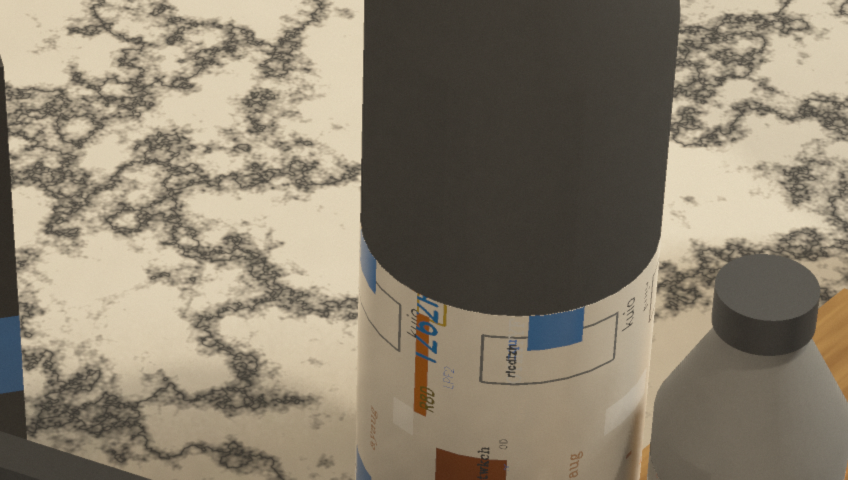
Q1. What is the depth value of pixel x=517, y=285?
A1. approx. 37.6 inches

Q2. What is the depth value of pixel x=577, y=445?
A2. approx. 39.4 inches

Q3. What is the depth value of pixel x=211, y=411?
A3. approx. 45.8 inches

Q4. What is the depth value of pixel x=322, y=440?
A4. approx. 45.4 inches

